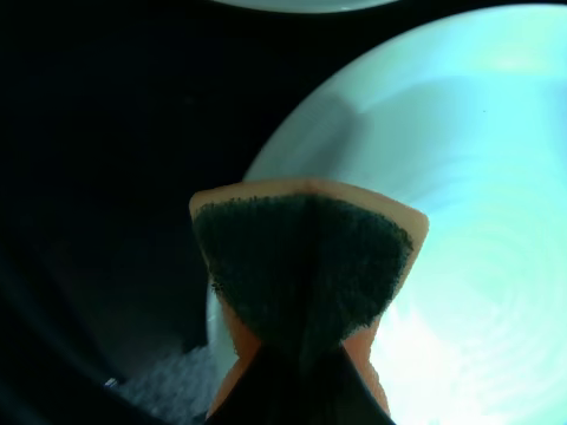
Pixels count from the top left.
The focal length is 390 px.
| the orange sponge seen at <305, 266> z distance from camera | 75 millimeters |
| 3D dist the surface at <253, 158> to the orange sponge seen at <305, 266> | 60 millimeters |
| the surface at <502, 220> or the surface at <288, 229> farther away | The surface at <502, 220> |
